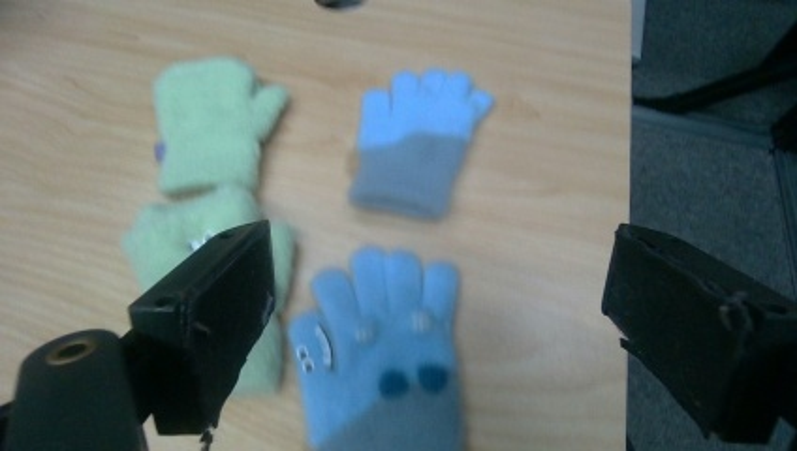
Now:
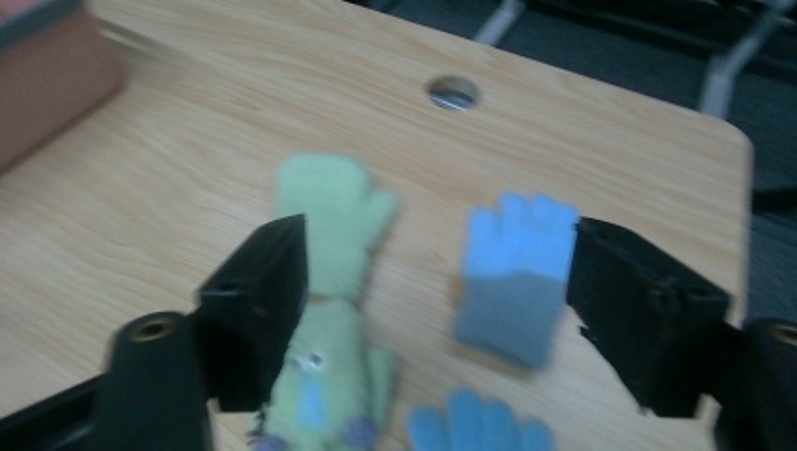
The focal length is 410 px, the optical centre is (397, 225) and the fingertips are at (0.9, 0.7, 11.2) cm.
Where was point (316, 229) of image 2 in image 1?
[200, 128]
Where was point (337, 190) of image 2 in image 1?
[221, 90]
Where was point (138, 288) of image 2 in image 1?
[17, 218]
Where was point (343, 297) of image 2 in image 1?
[233, 182]
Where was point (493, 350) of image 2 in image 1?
[394, 210]
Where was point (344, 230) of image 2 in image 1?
[231, 125]
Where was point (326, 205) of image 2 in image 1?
[210, 105]
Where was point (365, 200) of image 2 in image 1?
[251, 95]
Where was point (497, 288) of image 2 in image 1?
[393, 153]
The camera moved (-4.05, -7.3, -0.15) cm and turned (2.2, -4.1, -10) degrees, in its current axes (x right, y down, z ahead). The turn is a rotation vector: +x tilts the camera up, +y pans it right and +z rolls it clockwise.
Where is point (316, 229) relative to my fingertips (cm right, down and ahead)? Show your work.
Same point in image 1: (200, 128)
Lens distortion: small
With the camera's turn undone = (200, 128) rotated by (-2.2, 4.1, 10) degrees = (254, 118)
Parallax in y = 118 - 229 = -111 px
Pixels from centre = 118 - 225 = -107 px
Depth = (focal length * move down - pixels from centre * move ahead) / parallax = (410 * (-7.3) - (-107) * (-0.15)) / (-111) = (-2993 - 16.05) / (-111) = -3009.05 / (-111) = 27.1 cm
Right of the camera = (x - centre x) * depth / focal length = (316 - 397) * 27.1 / 410 = -5.4 cm
Down from the camera = (y - centre y) * depth / focal length = (229 - 225) * 27.1 / 410 = 0.3 cm
Offset = (right, down, depth) - fingertips = (-5.4, 0.3, 27.1) - (0.9, 0.7, 11.2) = (-6.3, -0.4, 15.9) cm
If I closed now, would that point be between the fingertips? no
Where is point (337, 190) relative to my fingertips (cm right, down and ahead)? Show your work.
Same point in image 1: (221, 90)
Lens distortion: small
With the camera's turn undone = (221, 90) rotated by (-2.2, 4.1, 10) degrees = (280, 86)
Parallax in y = 86 - 190 = -104 px
Pixels from centre = 86 - 225 = -139 px
Depth = (focal length * move down - pixels from centre * move ahead) / parallax = (410 * (-7.3) - (-139) * (-0.15)) / (-104) = (-2993 - 20.85) / (-104) = -3013.85 / (-104) = 29.0 cm
Right of the camera = (x - centre x) * depth / focal length = (337 - 397) * 29.0 / 410 = -4.2 cm
Down from the camera = (y - centre y) * depth / focal length = (190 - 225) * 29.0 / 410 = -2.5 cm
Offset = (right, down, depth) - fingertips = (-4.2, -2.5, 29.0) - (0.9, 0.7, 11.2) = (-5.1, -3.2, 17.8) cm
If I closed now, would that point be between the fingertips? no
